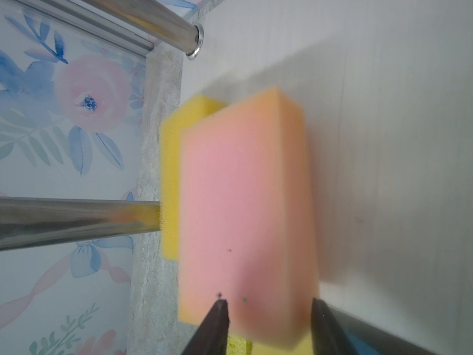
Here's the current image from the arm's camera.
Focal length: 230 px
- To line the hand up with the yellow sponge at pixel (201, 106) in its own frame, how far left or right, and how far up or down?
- left: 4.7 centimeters and up: 5.8 centimeters
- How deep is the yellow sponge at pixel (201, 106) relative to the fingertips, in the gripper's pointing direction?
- around 11.0 centimeters
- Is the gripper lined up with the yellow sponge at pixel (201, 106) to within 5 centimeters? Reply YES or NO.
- NO
